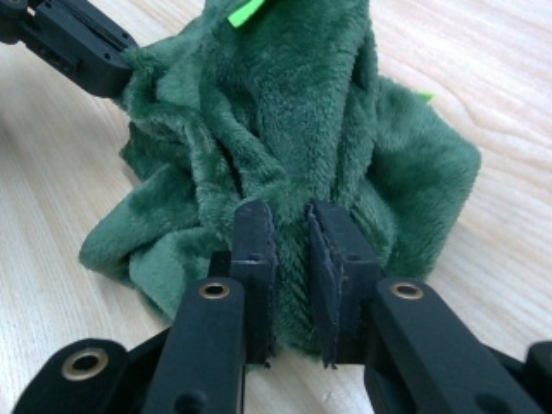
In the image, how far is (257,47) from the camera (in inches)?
4.57

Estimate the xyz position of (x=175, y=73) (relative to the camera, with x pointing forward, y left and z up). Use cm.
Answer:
(14.9, 4.1, 5.4)

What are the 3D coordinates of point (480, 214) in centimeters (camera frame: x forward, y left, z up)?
(16.4, -8.7, -0.3)

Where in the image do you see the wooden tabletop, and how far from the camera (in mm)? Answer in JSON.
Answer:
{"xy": [530, 104], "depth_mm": 194}

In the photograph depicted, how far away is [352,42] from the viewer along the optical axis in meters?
0.096

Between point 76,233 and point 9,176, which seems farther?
point 9,176

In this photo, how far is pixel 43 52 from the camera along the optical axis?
0.480 feet

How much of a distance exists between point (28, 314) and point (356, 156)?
0.157m

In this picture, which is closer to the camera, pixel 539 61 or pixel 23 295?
pixel 23 295

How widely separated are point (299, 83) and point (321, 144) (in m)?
0.023

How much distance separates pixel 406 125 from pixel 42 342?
16.7 centimetres

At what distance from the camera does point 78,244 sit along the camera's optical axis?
0.178 meters

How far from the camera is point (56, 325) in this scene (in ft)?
0.513

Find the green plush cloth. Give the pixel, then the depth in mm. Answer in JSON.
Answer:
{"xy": [295, 145], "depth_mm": 98}

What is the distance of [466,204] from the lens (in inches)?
6.59

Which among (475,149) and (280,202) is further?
(475,149)

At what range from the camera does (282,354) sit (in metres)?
0.141

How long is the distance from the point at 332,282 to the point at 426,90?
6.64 inches

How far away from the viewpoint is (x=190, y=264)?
113mm
